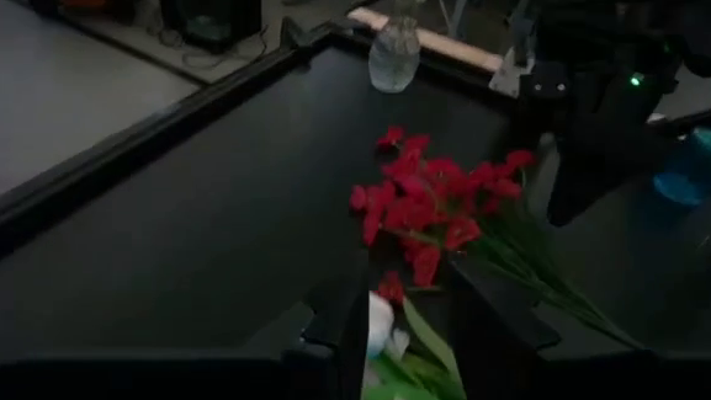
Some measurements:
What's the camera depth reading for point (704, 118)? About 498 mm
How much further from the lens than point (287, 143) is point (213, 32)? About 1786 mm
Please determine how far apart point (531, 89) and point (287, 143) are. About 275 mm
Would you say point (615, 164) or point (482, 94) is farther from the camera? Point (482, 94)
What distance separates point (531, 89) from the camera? About 348 mm
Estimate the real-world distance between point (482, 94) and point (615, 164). About 362 mm
